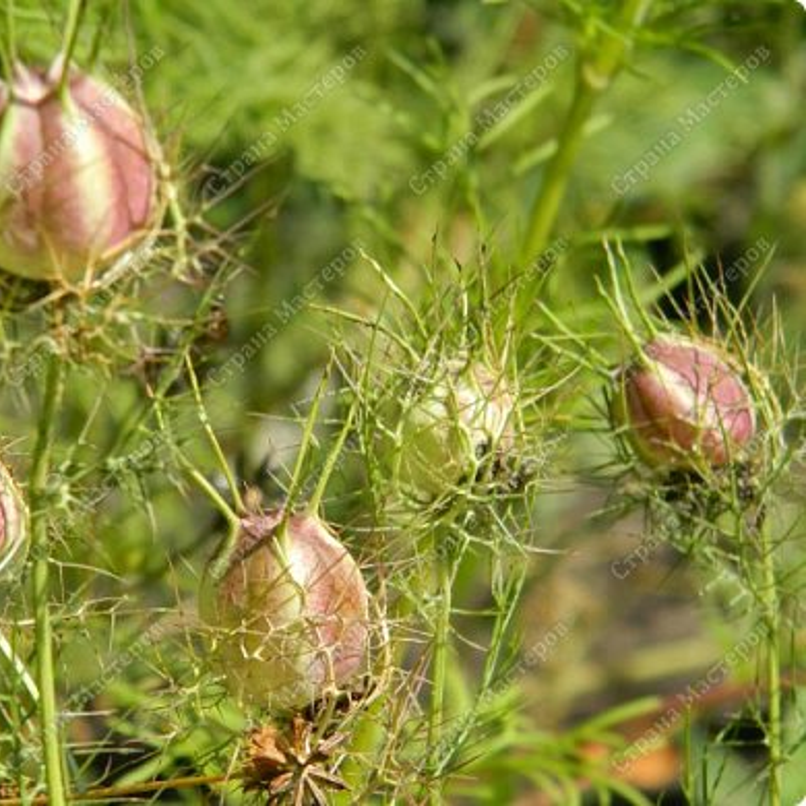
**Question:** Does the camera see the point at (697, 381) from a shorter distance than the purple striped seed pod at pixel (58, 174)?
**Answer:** nope

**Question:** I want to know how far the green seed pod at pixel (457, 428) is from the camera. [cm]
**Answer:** approximately 41.3 cm

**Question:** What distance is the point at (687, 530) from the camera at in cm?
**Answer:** approximately 44.7 cm

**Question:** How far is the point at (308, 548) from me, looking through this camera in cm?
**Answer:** approximately 39.1 cm

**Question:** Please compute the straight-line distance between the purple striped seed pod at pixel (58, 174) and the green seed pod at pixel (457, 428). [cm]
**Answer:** approximately 7.9 cm

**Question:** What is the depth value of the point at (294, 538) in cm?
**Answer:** approximately 39.0 cm

